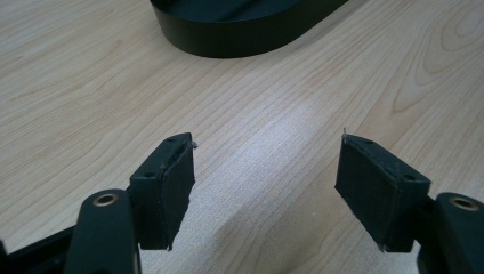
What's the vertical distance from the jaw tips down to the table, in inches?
1.1 in

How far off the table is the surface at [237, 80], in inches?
0.0 in

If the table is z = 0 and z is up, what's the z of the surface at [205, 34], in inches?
0.8 in

